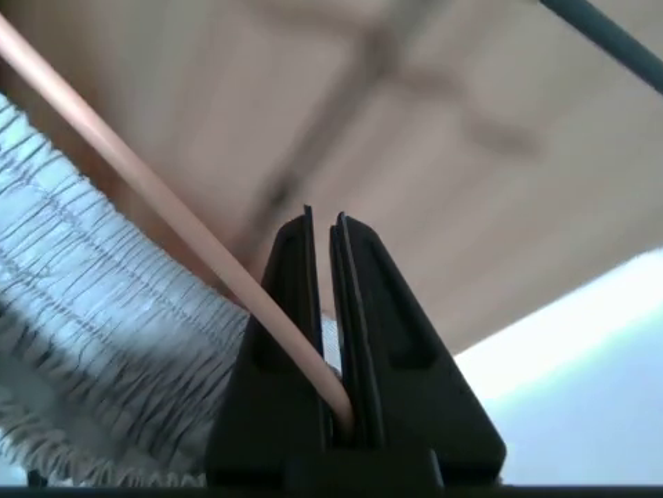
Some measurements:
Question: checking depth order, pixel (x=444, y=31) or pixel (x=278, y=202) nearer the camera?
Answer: Pixel (x=444, y=31)

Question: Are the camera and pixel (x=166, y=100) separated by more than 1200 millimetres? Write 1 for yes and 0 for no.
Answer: 0

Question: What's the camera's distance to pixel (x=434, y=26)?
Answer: 641 millimetres

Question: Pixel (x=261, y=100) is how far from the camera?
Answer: 690 millimetres

